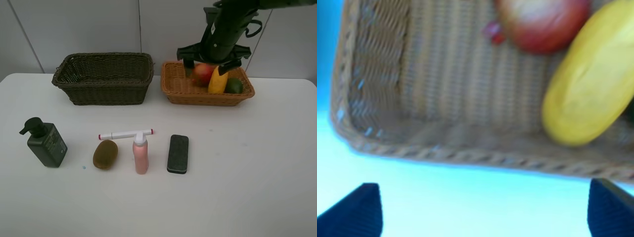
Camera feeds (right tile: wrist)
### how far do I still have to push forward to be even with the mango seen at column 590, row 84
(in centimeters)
11.3 cm

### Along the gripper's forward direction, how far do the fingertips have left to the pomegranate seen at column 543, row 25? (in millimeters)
152 mm

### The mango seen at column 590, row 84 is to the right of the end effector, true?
yep

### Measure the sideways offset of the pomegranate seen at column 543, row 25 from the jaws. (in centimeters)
right: 5.5 cm

